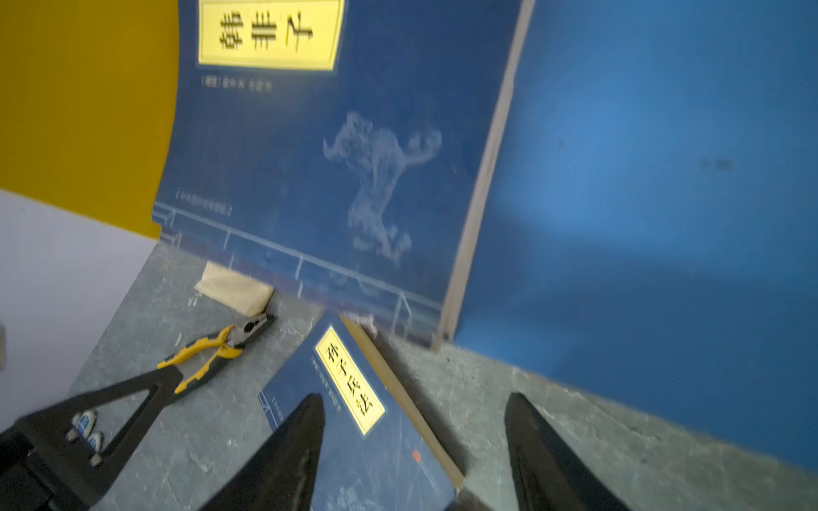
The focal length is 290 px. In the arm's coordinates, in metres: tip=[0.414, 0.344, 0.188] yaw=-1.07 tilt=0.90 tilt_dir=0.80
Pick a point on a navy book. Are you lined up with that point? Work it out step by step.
Navy book: pixel (342, 103)
Where the gripper would land if lowered straight down: (479, 384)
Error right in the picture ≈ -0.021 m
Error up in the picture ≈ 0.110 m
Picture right, in the arm's axes = (cos(yaw), sin(yaw)) = (cos(-1.07), sin(-1.07)) = (0.480, -0.877)
Picture up, in the arm's axes = (-sin(yaw), cos(yaw)) = (0.877, 0.480)
Move = error right · picture right + error up · picture up = -0.021 · (0.480, -0.877) + 0.110 · (0.877, 0.480) = (0.086, 0.071) m
Target = tip + move = (0.414, 0.344) + (0.086, 0.071) = (0.500, 0.415) m
Distance to move = √(0.086² + 0.071²) = 0.112 m
Lined up (within 0.02 m)? 0.112 ≥ 0.02, so no
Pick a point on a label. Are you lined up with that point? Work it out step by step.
Label: pixel (362, 401)
Where the gripper would land if lowered straight down: (479, 384)
Error right in the picture ≈ -0.102 m
Error up in the picture ≈ -0.014 m
Picture right, in the arm's axes = (cos(yaw), sin(yaw)) = (cos(-1.07), sin(-1.07)) = (0.480, -0.877)
Picture up, in the arm's axes = (-sin(yaw), cos(yaw)) = (0.877, 0.480)
Move = error right · picture right + error up · picture up = -0.102 · (0.480, -0.877) + (-0.014) · (0.877, 0.480) = (-0.061, 0.083) m
Target = tip + move = (0.414, 0.344) + (-0.061, 0.083) = (0.353, 0.427) m
Distance to move = √((-0.061)² + 0.083²) = 0.103 m
Lined up (within 0.02 m)? 0.103 ≥ 0.02, so no
